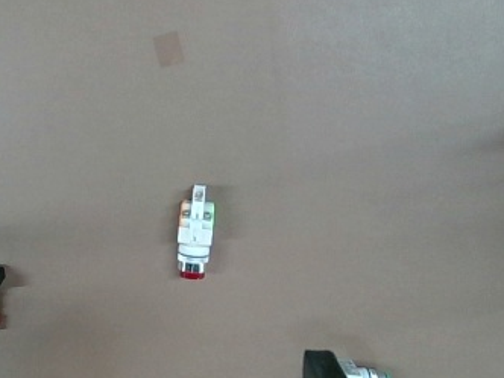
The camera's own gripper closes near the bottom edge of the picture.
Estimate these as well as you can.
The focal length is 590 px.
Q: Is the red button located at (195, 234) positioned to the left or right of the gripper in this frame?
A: Right
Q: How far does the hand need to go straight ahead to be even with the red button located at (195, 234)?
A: 13.7 inches
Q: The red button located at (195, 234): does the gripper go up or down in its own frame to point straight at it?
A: Down
